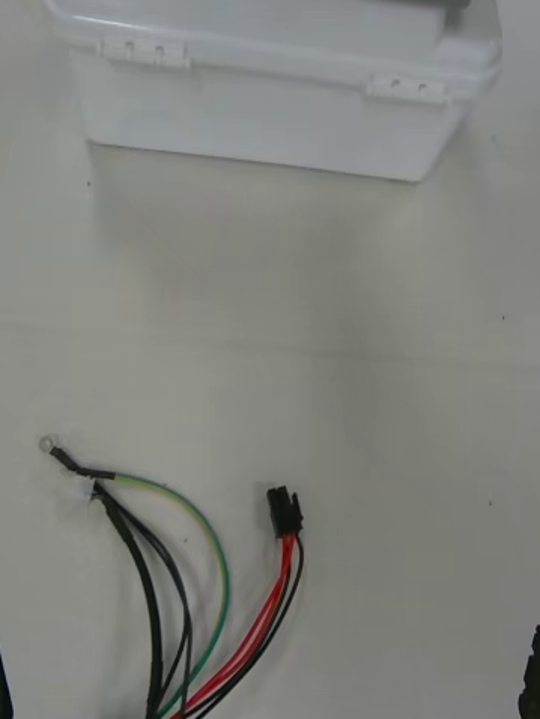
Which object lies further away from the lens, the harness located at (181, 609) or point (456, 277)? Answer in a sentence.
Point (456, 277) is farther.
Depth comparison between point (54, 679) and point (391, 63): which is farther? Answer in a sentence.
Point (391, 63) is farther.
Quick check: how far is point (307, 661) from the harness located at (181, 609)? Tell me briefly.
Roughly 6.7 cm in a straight line.
Estimate how far from the lens point (80, 647) is. Tell me briefly.
Depth: 27.2 cm.
which is nearer, point (212, 65) or point (301, 676)
Tell me briefly.
Closer: point (301, 676)
what's the real distance point (391, 63) to point (80, 647)
Answer in a sentence.
They're about 33.4 cm apart.
Tell me how far into the scene point (307, 661) sits, measured from the camera. Tell me briefly.
Depth: 28.2 cm.
How far is point (301, 676) to point (54, 679)? Tell me briefly.
Best guess: 11.5 cm.
